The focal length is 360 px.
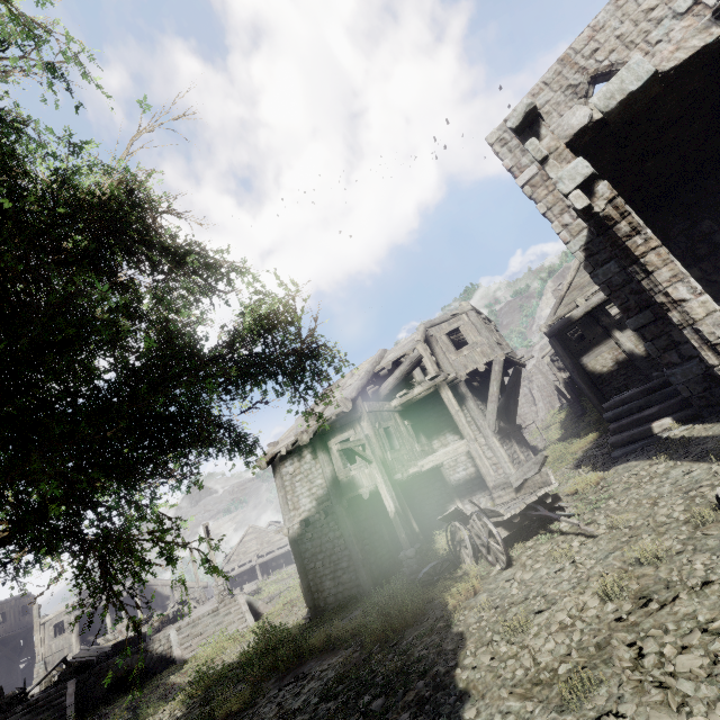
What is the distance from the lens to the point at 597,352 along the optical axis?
20.2m

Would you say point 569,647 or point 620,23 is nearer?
point 569,647

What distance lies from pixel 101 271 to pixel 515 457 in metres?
16.5

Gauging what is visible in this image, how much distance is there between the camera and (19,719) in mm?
15883

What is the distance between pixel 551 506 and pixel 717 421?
4555 millimetres

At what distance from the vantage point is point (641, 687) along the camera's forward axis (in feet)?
10.4

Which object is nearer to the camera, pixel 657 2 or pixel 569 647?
pixel 569 647

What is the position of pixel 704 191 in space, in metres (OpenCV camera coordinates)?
(8.58, -4.18, 8.95)

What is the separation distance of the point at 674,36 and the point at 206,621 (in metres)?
30.7

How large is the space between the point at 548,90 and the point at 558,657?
568 inches

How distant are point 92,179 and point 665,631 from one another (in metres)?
7.20

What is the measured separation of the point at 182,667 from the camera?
1739 centimetres

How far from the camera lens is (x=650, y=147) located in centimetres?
719

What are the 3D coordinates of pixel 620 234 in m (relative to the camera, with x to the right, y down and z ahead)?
(4.25, -2.05, 5.87)

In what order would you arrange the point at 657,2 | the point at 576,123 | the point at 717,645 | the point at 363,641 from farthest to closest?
1. the point at 657,2
2. the point at 363,641
3. the point at 576,123
4. the point at 717,645

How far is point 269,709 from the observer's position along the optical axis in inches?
282

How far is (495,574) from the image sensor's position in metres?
7.41

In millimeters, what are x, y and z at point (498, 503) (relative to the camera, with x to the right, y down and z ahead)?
(3950, 4078, 10234)

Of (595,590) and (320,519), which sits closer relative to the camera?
(595,590)

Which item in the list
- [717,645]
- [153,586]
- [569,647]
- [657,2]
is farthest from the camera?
[153,586]

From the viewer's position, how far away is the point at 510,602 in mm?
5910

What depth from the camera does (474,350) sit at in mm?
16188

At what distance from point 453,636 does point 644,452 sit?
7284mm
